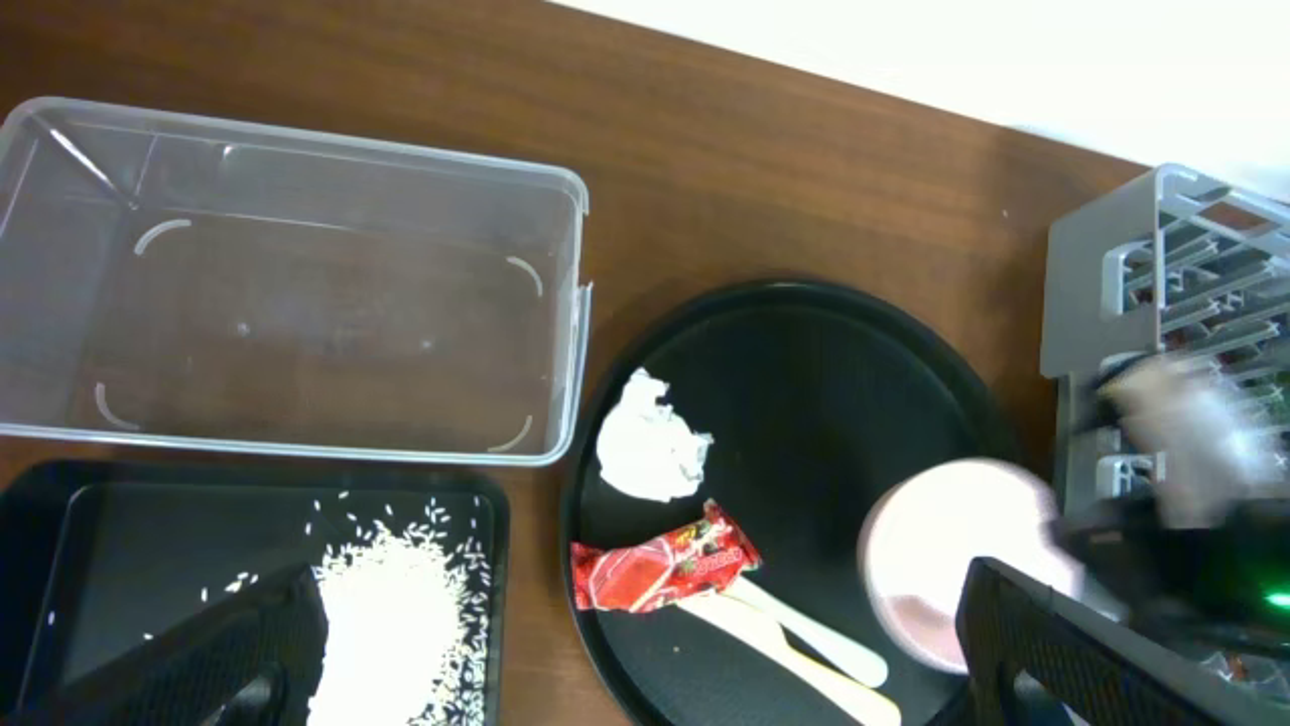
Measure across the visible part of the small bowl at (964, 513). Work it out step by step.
True span ≈ 13.9 cm
Edges: (878, 616), (1051, 494)
Apparent span = √((1051 − 878)² + (616 − 494)²) = 212 px
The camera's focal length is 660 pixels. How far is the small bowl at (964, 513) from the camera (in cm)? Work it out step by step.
Distance from the camera = focal length × true span / apparent span = 660 × 13.9 / 212 = 43.3 cm
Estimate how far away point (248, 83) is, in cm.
49.1
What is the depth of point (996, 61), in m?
0.570
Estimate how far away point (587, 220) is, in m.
0.518
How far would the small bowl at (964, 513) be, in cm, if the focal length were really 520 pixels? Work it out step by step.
Distance from the camera = focal length × true span / apparent span = 520 × 13.9 / 212 = 34.1 cm
